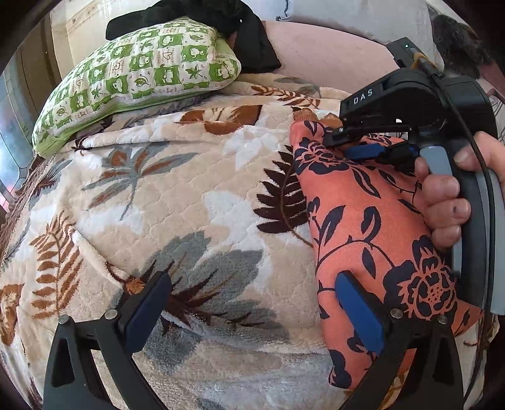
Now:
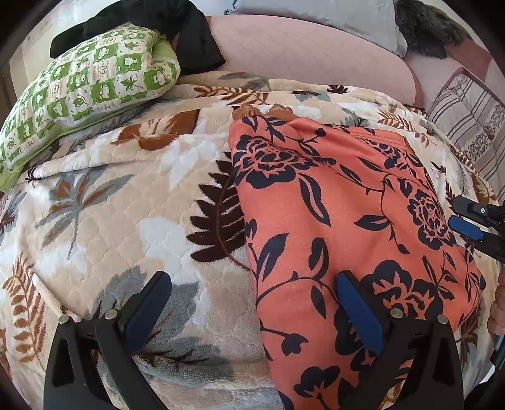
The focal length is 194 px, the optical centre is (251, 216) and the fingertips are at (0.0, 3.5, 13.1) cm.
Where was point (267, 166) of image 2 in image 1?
[327, 160]
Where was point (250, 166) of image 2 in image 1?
[311, 159]
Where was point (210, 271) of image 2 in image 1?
[274, 241]
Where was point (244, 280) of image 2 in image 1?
[304, 252]
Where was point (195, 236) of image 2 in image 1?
[261, 210]
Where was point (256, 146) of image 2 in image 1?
[316, 147]
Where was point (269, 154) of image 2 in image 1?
[327, 153]
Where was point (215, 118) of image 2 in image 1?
[276, 115]
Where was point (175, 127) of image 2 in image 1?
[239, 117]
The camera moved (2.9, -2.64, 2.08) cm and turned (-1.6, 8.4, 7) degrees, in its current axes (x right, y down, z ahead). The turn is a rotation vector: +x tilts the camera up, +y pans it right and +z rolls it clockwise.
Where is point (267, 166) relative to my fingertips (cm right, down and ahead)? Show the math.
Match in image 1: (327, 160)
Lens distortion: too large to triangulate
Depth by eye ≈ 14.0 cm
Right of the camera = (x - centre x) × depth / focal length = (267 - 251) × 14.0 / 194 = 1.2 cm
Down from the camera = (y - centre y) × depth / focal length = (166 - 216) × 14.0 / 194 = -3.6 cm
Offset = (right, down, depth) - fingertips = (1.2, -3.6, 14.0) - (0.0, 3.5, 13.1) = (1.2, -7.1, 0.9) cm
Would the fingertips close on that exact spot? no
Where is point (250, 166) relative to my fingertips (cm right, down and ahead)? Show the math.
Match in image 1: (311, 159)
Lens distortion: too large to triangulate
Depth by eye ≈ 14.9 cm
Right of the camera ≈ -0.1 cm
Down from the camera ≈ -4.0 cm
Offset = (right, down, depth) - fingertips = (-0.1, -4.0, 14.9) - (0.0, 3.5, 13.1) = (-0.1, -7.5, 1.8) cm
Would the fingertips close on that exact spot? no
